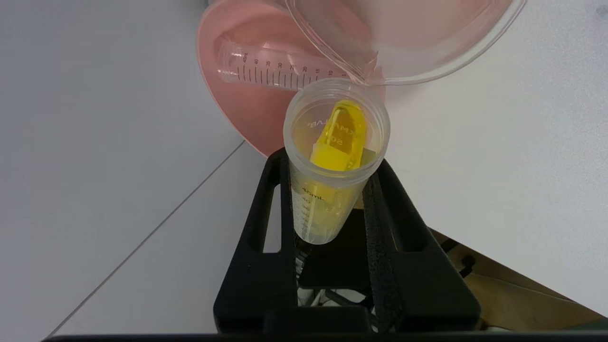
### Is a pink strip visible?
No

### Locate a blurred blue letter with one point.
This image doesn't seem to have a blurred blue letter in it.

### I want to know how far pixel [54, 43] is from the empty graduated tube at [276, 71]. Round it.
0.15 meters

